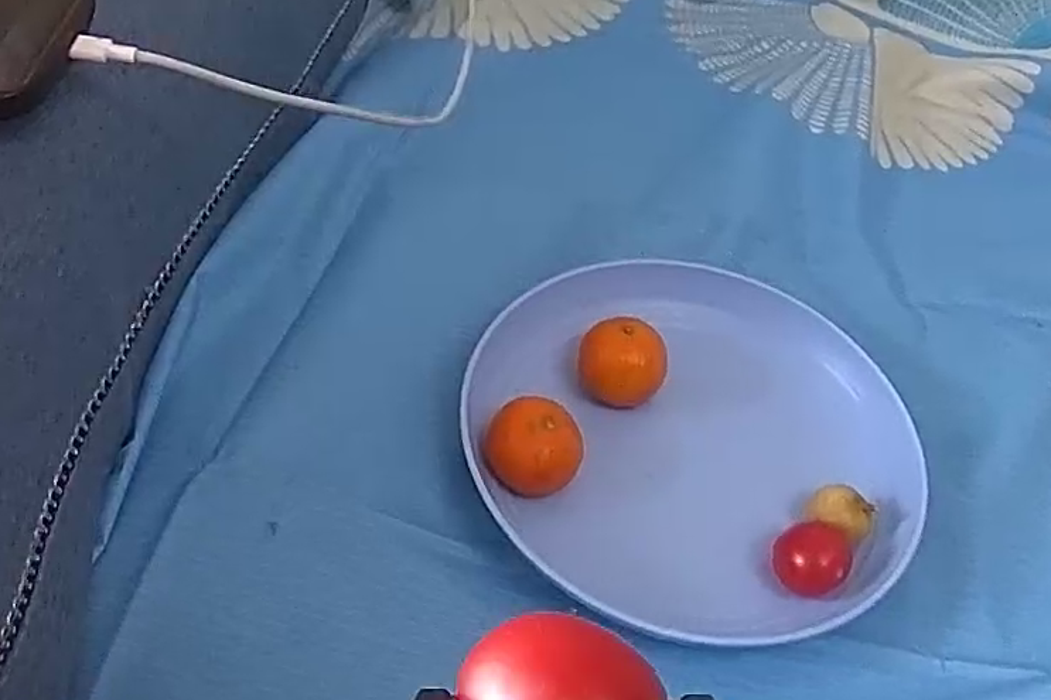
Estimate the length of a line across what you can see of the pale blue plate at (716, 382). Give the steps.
Actual span ≈ 19.5 cm
Opposite edges: (477, 342), (907, 567)
Span in the image = √((907 − 477)² + (567 − 342)²) = 485 px
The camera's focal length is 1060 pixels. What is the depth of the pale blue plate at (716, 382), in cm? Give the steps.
Depth = focal length × actual span ÷ span in the image = 1060 × 19.5 ÷ 485 = 42.6 cm
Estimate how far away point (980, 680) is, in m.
0.390
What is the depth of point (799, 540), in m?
0.396
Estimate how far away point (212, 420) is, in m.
0.413
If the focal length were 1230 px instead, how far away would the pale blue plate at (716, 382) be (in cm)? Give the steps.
Depth = focal length × actual span ÷ span in the image = 1230 × 19.5 ÷ 485 = 49.5 cm
